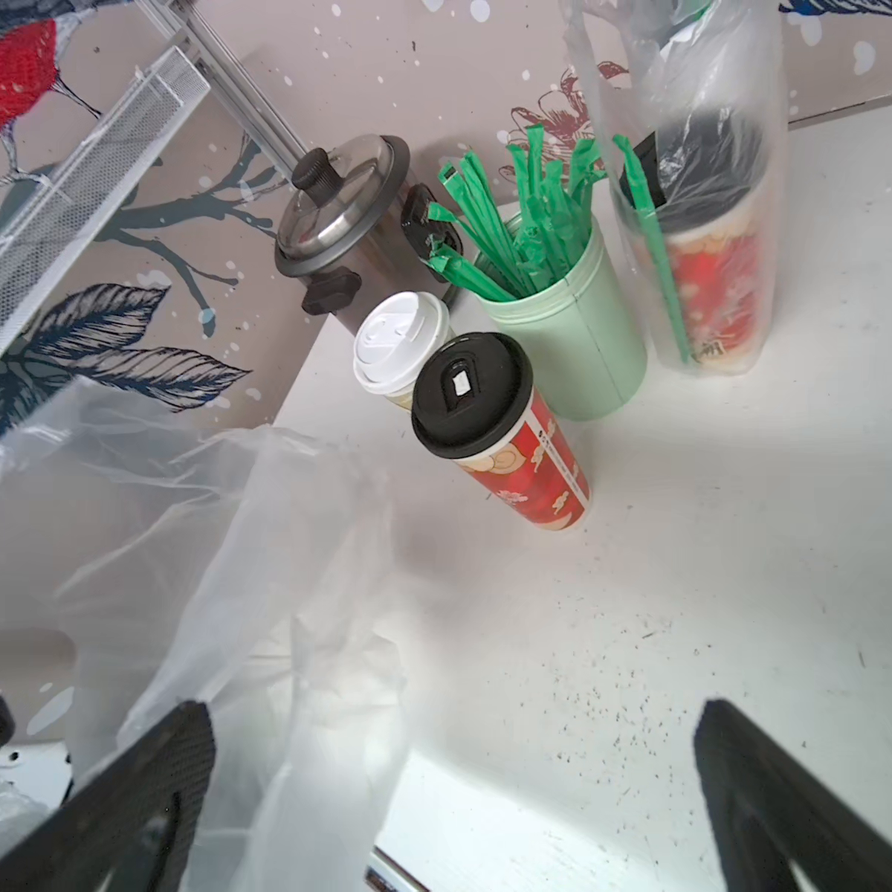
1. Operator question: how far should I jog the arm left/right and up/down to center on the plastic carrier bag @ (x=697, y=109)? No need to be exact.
right: 121 mm; up: 115 mm
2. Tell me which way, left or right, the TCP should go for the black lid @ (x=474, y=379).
right
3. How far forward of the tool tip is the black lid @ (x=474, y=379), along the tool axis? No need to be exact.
242 mm
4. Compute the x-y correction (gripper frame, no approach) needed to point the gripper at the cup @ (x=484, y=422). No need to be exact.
right: 17 mm; down: 40 mm
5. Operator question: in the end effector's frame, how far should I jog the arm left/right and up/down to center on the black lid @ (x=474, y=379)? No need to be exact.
right: 11 mm; down: 23 mm
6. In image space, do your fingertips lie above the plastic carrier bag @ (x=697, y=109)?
no
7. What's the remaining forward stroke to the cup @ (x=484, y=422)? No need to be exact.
217 mm
